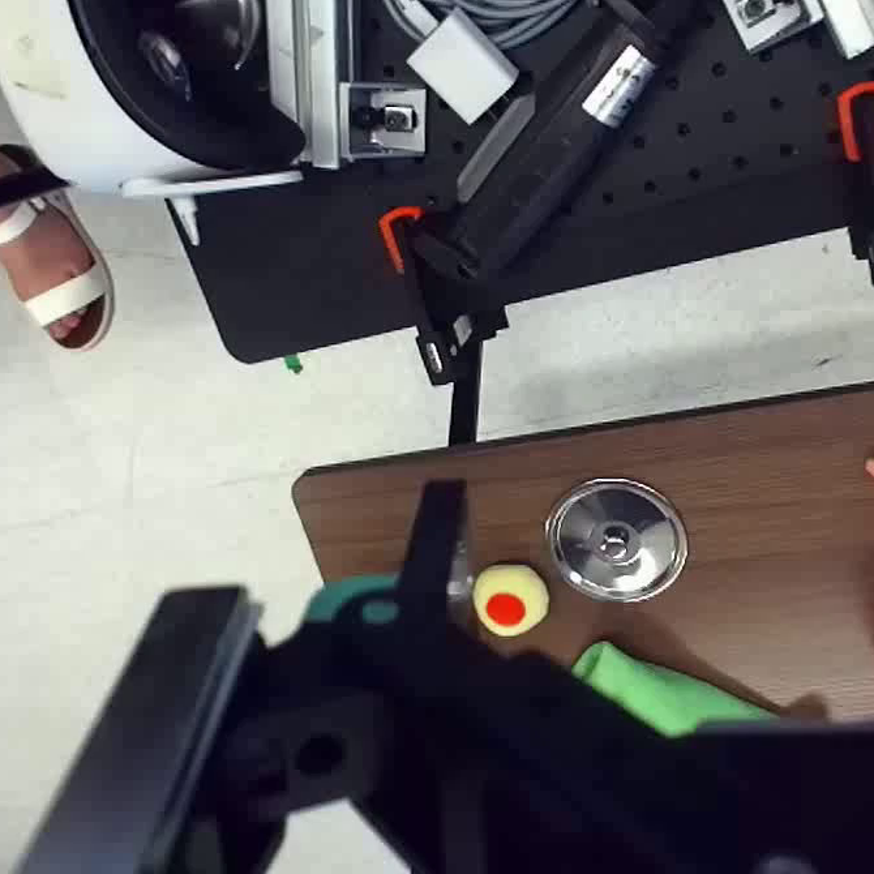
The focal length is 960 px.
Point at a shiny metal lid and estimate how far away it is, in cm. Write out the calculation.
Location: (617, 540)
Opposite edges: (548, 540), (688, 540)
Span in the image = 688 - 548 = 140 px
Real span ≈ 9.7 cm
Depth = focal length × real span / span in the image = 960 × 9.7 / 140 = 66.5 cm
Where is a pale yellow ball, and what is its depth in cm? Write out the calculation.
Location: (513, 594)
Opposite edges: (510, 566), (510, 637)
Span in the image = 637 - 566 = 71 px
Real span ≈ 5.1 cm
Depth = focal length × real span / span in the image = 960 × 5.1 / 71 = 69.0 cm
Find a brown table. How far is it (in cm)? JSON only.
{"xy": [779, 522], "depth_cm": 64.1}
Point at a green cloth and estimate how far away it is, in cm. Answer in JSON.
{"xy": [665, 693], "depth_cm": 66.9}
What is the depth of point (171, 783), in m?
0.086
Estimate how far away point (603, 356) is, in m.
1.387
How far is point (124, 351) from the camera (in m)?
1.511
